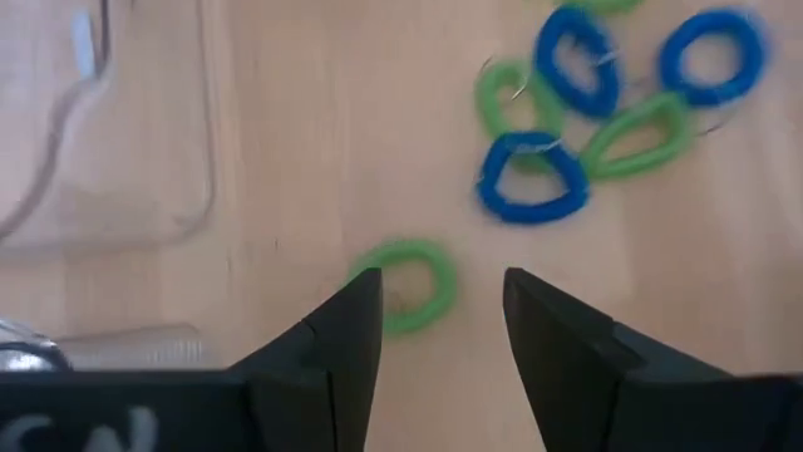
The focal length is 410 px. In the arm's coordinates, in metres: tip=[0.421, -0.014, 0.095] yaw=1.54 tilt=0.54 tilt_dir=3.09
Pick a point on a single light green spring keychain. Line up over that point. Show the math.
Single light green spring keychain: at (404, 286)
Spot straight below the gripper: (417, 296)
Gap right in the picture ≈ -0.006 m
Gap up in the picture ≈ 0.005 m
Picture right, in the arm's axes = (cos(yaw), sin(yaw)) = (cos(1.54), sin(1.54)) = (0.031, 1.000)
Picture up, in the arm's axes = (-sin(yaw), cos(yaw)) = (-1.000, 0.031)
Move = gap right × picture right + gap up × picture up = -0.006 × (0.031, 1.000) + 0.005 × (-1.000, 0.031) = (-0.005, -0.006) m
Target = tip + move = (0.421, -0.014) + (-0.005, -0.006) = (0.416, -0.020) m
Distance to move = √((-0.005)² + (-0.006)²) = 0.008 m
Lined up already (within 0.02 m)? 0.008 < 0.02, so yes
